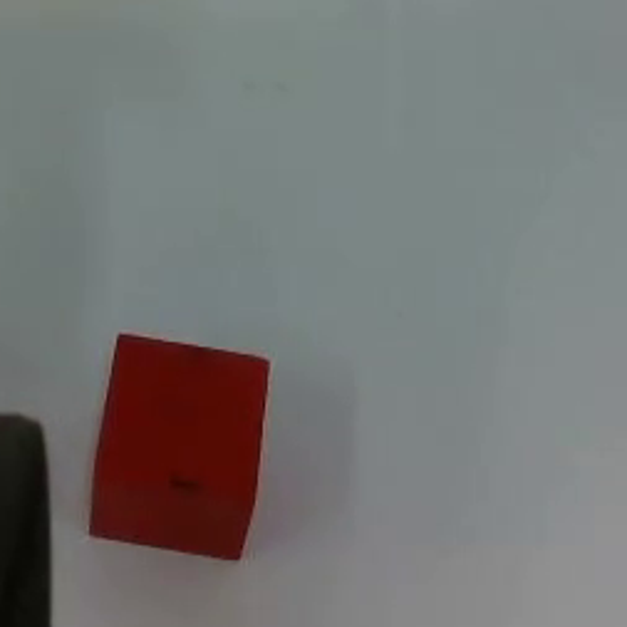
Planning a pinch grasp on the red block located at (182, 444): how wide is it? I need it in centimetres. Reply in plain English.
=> The real-world width of the red block located at (182, 444) is close to 5.0 centimetres.
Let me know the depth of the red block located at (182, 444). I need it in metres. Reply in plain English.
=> The range from the camera to the red block located at (182, 444) is 0.463 metres.
